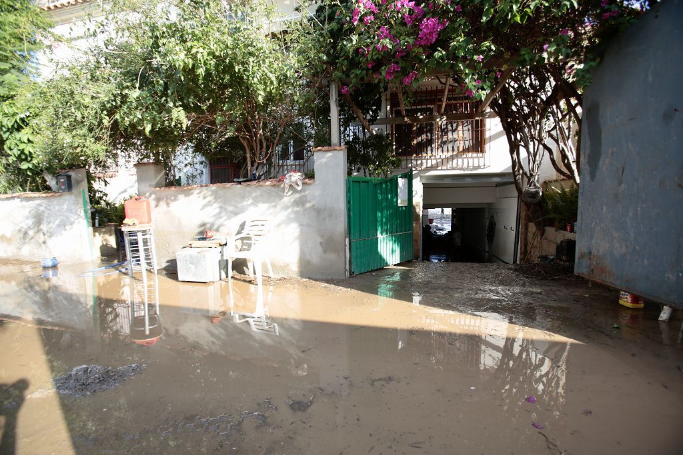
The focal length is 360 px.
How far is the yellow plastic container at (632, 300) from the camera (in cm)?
443.0
